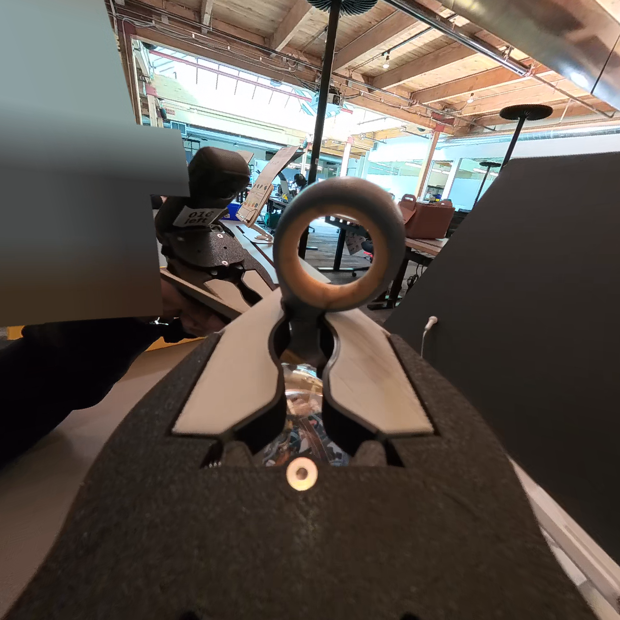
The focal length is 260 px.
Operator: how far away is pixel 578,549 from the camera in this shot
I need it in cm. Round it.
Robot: 17 cm.
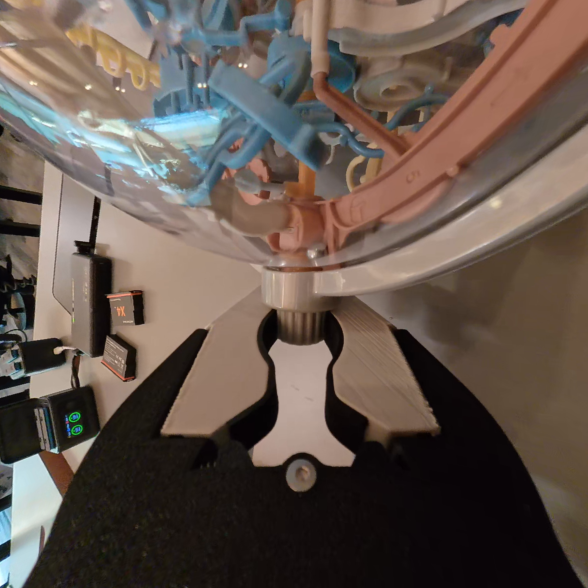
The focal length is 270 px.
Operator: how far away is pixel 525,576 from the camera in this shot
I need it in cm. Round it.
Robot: 4 cm.
